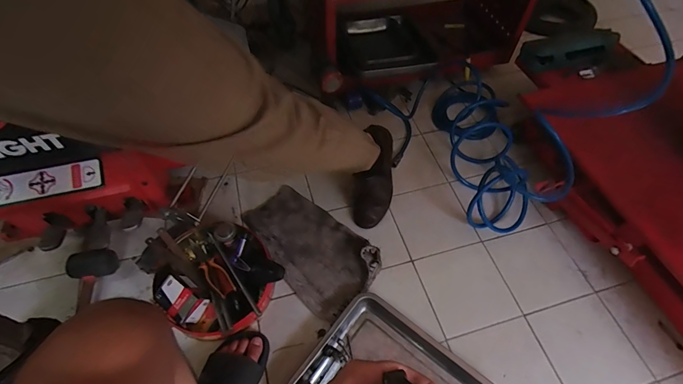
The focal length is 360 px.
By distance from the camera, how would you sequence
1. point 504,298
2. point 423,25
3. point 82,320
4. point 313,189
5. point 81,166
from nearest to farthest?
point 82,320 → point 81,166 → point 504,298 → point 313,189 → point 423,25

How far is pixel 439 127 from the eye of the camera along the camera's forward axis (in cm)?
116.6

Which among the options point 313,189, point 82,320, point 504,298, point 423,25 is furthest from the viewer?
point 423,25

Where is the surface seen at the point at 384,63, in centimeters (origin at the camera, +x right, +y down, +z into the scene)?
(12.7, -38.2, 106.2)

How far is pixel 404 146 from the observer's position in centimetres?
111.1

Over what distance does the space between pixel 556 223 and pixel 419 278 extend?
42.3 centimetres

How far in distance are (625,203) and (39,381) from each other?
3.398ft

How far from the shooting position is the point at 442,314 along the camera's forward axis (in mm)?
829

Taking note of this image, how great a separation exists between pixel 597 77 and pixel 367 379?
116.0 cm

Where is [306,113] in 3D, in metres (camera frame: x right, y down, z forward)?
(-0.047, -0.107, 0.486)

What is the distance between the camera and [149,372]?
1.069 ft

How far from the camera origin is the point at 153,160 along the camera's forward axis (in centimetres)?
85.7

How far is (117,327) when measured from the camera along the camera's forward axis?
13.27 inches

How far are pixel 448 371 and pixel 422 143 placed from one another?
648mm

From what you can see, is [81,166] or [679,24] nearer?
[81,166]

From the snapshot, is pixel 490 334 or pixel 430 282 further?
pixel 430 282

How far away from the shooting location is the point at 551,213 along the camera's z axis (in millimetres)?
989

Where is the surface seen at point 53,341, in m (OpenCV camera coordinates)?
(-0.263, 0.136, 0.325)

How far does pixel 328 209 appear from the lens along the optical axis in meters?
1.001

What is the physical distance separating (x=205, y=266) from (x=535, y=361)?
0.751 meters

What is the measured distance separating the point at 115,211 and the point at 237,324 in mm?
437

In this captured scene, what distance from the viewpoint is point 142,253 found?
906mm

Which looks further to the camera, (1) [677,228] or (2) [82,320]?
(1) [677,228]
